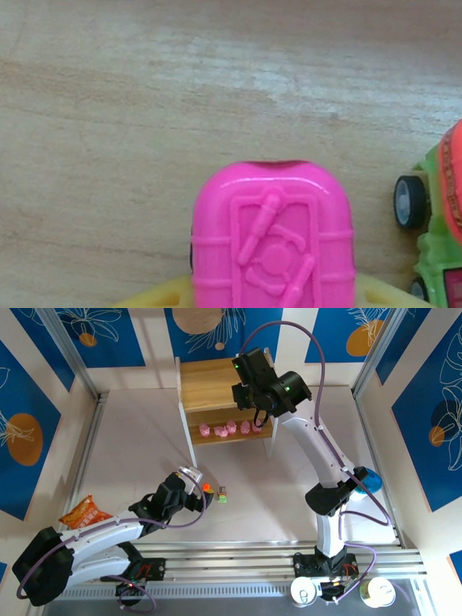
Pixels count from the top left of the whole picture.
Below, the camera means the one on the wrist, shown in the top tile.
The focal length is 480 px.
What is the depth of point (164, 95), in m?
0.130
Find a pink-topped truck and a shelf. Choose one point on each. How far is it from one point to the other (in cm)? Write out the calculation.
Pink-topped truck: at (271, 257), depth ≈ 6.7 cm
Shelf: at (124, 19), depth ≈ 13.9 cm
Offset in the image plane ≈ 6.5 cm
Depth offset = 13.9 - 6.7 = 7.2 cm
Straight-line distance = √(offset in the image plane² + depth offset²) = √(6.5² + 7.2²) = 9.7 cm
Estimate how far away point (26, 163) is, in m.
0.122
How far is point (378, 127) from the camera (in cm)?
12.9
